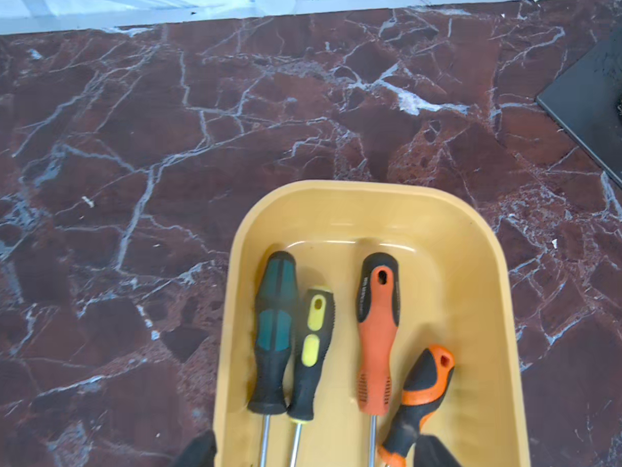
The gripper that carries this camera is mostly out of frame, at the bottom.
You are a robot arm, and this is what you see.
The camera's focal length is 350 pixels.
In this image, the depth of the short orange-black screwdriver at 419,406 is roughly 22.4 centimetres.
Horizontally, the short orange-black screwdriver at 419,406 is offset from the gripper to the right.
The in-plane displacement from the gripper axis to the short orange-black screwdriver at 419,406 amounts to 6.9 centimetres to the right and 9.3 centimetres down.
